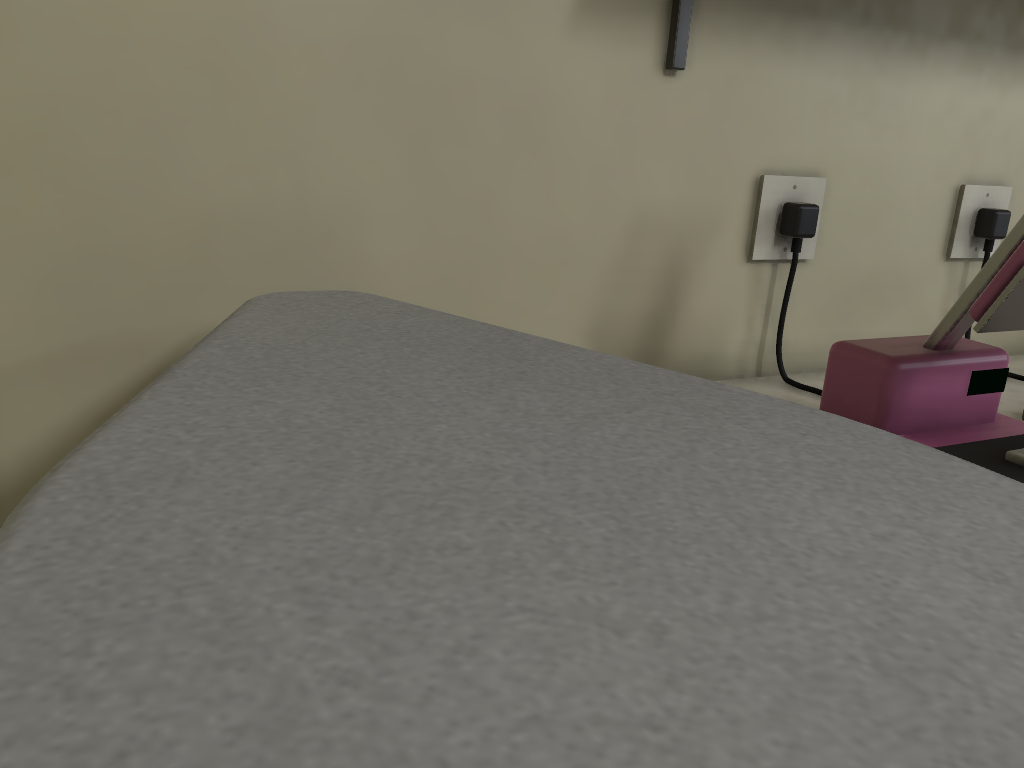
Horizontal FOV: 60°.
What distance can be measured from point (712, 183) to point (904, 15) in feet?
0.924

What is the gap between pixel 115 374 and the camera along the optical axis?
0.660 m

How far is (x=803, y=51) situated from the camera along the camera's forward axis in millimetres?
861

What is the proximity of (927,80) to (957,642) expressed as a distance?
87.5 cm

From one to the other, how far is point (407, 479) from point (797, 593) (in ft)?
0.449

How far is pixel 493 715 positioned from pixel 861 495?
194 millimetres

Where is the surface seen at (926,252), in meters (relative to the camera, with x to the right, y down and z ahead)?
(0.480, -0.152, 1.020)

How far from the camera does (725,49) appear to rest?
2.690 ft

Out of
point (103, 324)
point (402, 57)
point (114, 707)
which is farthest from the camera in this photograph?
point (402, 57)

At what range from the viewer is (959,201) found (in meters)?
1.014

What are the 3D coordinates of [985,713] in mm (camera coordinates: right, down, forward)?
(110, 77, 206)

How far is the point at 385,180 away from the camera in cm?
71.1

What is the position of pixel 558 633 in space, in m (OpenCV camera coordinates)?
(0.012, 0.064, 0.226)

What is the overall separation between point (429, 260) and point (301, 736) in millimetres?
593

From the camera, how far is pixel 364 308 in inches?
23.12

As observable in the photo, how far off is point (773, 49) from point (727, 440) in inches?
23.60

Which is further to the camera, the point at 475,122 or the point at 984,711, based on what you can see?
the point at 475,122

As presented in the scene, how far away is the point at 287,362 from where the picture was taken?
450mm

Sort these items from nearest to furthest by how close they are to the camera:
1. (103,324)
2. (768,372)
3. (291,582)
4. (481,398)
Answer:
(291,582) < (481,398) < (103,324) < (768,372)

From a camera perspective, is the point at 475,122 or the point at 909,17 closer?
the point at 475,122

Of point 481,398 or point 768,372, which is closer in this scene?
point 481,398

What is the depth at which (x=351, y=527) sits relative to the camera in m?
0.276

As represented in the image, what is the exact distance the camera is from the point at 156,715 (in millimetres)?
186
